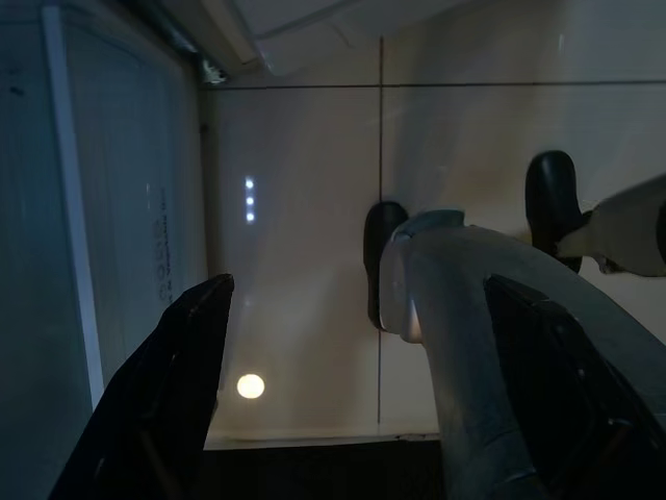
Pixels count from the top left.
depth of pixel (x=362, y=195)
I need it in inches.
23.9 inches
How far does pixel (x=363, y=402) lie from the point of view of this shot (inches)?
27.1 inches
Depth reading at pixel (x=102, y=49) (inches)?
11.0 inches
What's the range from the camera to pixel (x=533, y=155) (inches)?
23.2 inches
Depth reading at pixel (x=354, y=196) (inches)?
23.9 inches
